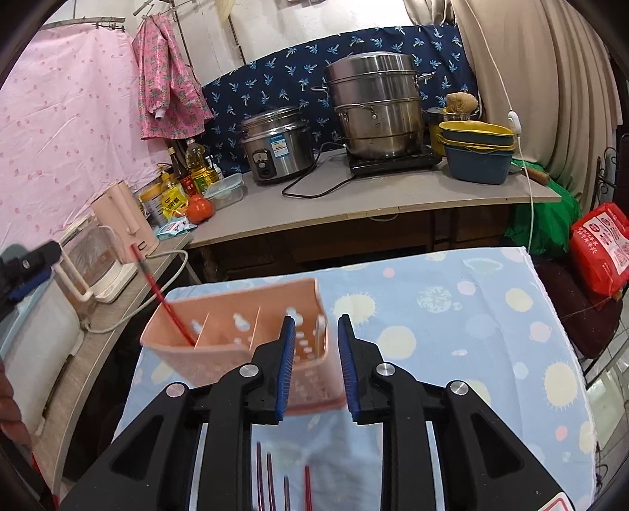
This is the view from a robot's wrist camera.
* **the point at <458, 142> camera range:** 46.3 cm
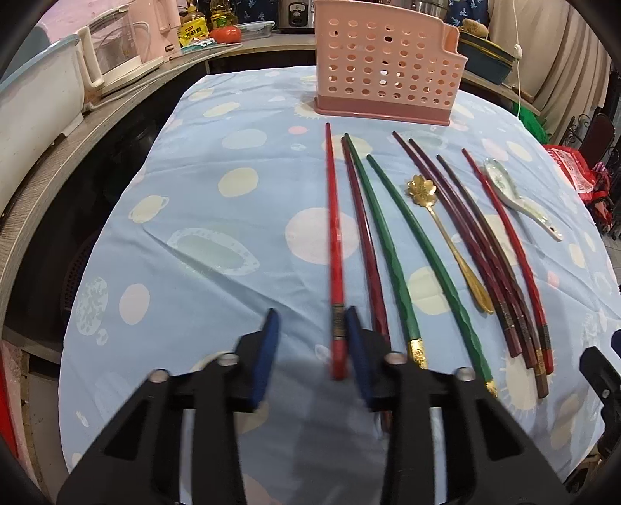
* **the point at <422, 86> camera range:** 20.9 cm
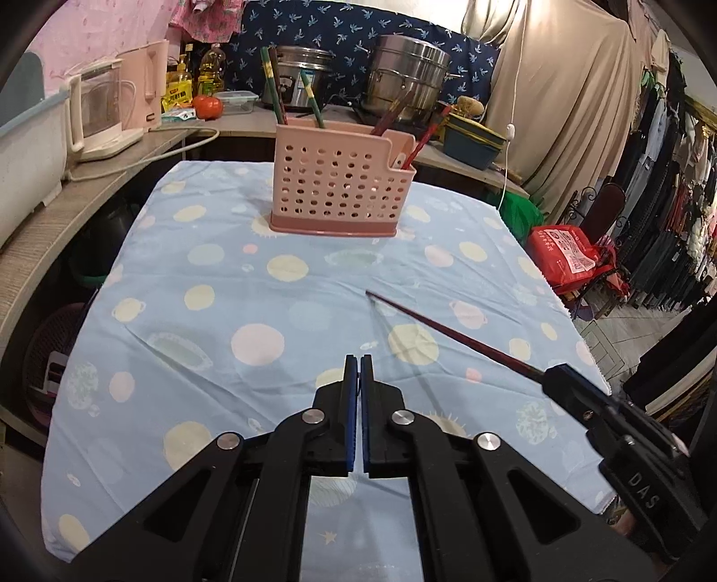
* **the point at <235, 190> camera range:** 41.6 cm
